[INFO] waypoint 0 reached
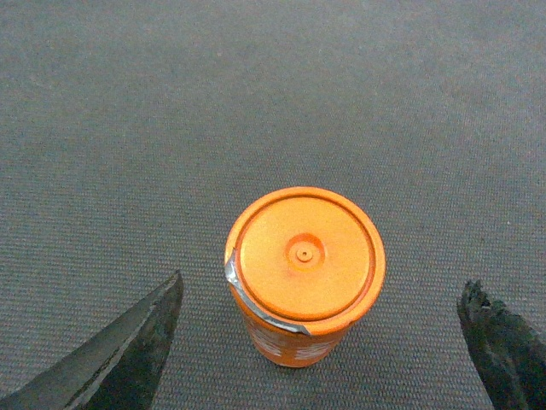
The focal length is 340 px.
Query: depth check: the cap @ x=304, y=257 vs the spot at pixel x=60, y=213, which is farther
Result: the spot at pixel x=60, y=213
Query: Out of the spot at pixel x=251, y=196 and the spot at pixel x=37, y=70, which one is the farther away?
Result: the spot at pixel x=37, y=70
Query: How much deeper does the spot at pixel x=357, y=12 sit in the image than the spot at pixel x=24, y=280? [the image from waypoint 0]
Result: 16.5 cm
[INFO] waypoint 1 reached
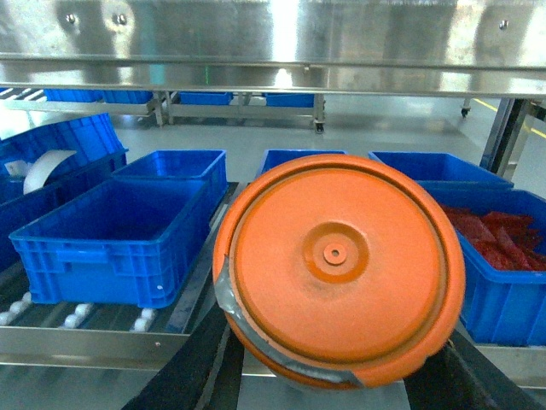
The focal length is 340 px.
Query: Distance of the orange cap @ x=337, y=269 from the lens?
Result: 6.8 cm
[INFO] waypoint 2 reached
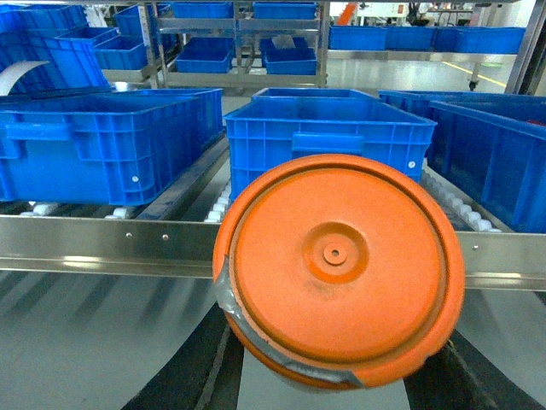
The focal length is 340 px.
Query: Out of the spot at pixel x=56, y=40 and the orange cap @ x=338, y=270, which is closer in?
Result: the orange cap @ x=338, y=270
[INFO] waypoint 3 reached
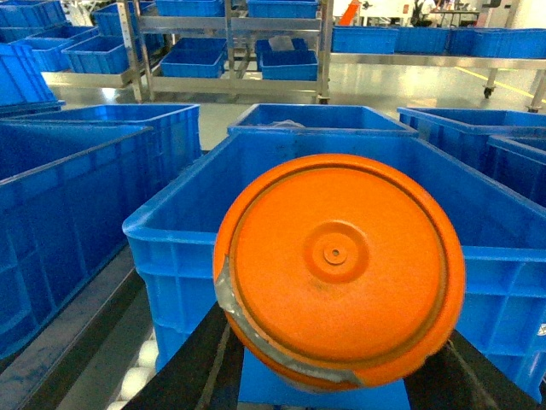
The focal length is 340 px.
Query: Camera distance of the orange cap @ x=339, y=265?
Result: 6.5 cm
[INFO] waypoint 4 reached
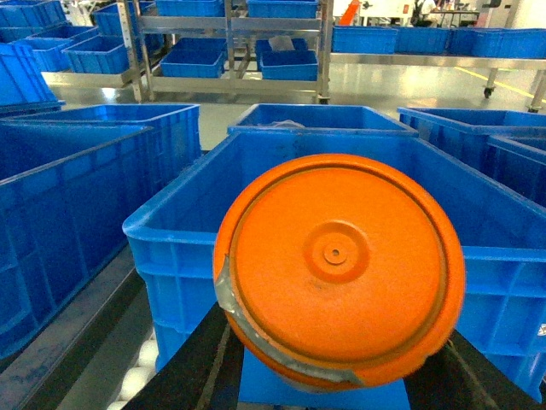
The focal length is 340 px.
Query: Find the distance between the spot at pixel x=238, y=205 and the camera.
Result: 6.8 cm
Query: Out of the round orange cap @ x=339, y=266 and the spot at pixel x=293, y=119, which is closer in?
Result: the round orange cap @ x=339, y=266
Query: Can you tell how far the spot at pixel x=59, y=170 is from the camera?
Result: 38.5 cm
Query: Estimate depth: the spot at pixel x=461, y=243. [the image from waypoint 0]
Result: 19.4 cm
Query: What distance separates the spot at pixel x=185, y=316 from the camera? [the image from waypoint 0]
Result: 16.8 cm
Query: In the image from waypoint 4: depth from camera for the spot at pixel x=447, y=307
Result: 6.3 cm
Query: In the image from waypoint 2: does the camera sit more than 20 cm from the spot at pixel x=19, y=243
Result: yes
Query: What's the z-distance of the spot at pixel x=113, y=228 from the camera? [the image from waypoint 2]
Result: 52.4 cm
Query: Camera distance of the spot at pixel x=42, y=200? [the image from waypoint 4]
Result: 35.7 cm
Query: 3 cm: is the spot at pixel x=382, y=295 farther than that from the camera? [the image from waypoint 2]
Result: yes
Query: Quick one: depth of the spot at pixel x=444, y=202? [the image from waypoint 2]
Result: 69.6 cm
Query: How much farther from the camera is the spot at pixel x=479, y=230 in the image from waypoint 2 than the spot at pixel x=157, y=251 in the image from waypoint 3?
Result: 35.2 cm
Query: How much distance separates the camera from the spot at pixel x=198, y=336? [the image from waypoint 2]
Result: 6.3 cm
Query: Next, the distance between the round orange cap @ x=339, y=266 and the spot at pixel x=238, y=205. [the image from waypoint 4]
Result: 2.3 cm
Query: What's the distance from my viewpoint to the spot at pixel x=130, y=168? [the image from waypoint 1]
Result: 123.0 cm
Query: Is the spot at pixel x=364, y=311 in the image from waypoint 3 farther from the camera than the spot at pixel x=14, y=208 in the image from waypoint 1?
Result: no
